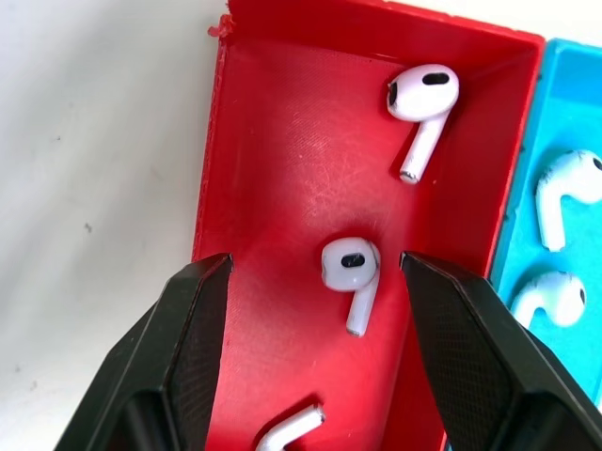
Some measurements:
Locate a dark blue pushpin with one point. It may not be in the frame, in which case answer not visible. not visible
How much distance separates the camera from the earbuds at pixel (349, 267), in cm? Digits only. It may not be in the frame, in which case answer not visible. 11.7
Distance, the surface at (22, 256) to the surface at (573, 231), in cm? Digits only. 18.8
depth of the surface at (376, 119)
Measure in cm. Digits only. 11.7
